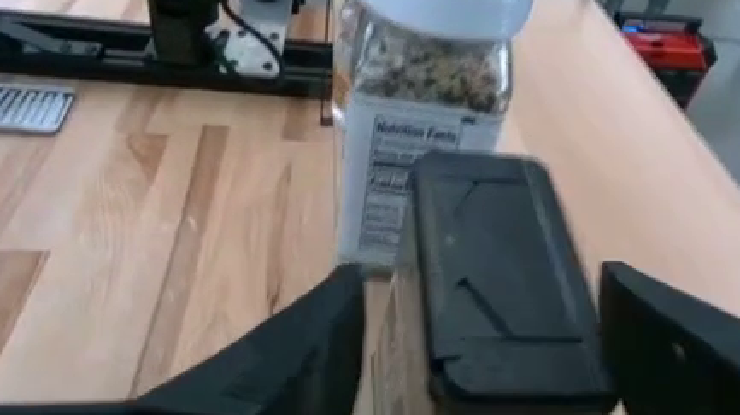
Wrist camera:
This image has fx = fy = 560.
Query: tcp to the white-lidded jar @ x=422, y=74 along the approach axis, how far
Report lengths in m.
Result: 0.044 m
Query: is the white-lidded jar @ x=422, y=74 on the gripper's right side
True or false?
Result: false
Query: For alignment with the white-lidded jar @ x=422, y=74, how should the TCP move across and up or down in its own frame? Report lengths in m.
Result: left: 0.013 m / up: 0.035 m
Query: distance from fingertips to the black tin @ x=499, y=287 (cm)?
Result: 1.6 cm
